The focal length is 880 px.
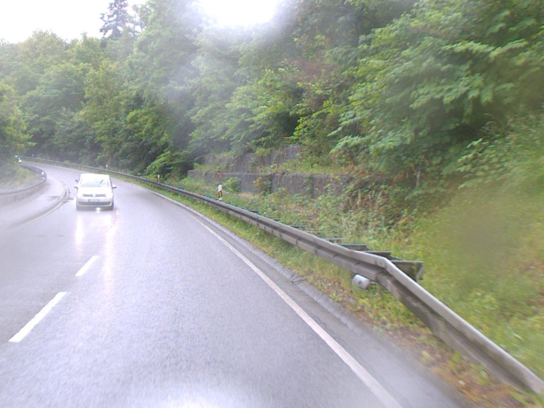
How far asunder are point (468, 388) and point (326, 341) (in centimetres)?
260

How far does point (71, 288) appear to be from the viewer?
42.7ft

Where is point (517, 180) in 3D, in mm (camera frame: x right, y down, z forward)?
(3614, -330, 13195)

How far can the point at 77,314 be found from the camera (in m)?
10.3

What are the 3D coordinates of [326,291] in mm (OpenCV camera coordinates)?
(755, 1151, 12287)

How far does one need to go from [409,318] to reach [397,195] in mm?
8658

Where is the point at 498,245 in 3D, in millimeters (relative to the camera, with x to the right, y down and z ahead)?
(3064, 541, 12149)

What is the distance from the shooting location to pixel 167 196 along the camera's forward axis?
2384 inches

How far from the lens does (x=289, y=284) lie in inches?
553

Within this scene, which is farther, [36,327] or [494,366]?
[36,327]

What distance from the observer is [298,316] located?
34.2ft

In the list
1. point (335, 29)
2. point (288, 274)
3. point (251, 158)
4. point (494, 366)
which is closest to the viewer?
point (494, 366)

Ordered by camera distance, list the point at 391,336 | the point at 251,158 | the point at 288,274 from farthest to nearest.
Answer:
1. the point at 251,158
2. the point at 288,274
3. the point at 391,336

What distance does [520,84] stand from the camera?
16.8m

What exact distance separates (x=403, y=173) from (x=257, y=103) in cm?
2019

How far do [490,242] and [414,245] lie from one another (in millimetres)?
2731

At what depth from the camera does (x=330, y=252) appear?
13.2m

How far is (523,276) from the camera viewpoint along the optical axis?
10.4m

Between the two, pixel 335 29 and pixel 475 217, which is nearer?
pixel 475 217

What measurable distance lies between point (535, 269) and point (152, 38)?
63303 mm

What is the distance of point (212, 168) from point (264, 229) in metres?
32.1

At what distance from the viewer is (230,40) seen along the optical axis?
159 feet

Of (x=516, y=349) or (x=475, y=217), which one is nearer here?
(x=516, y=349)
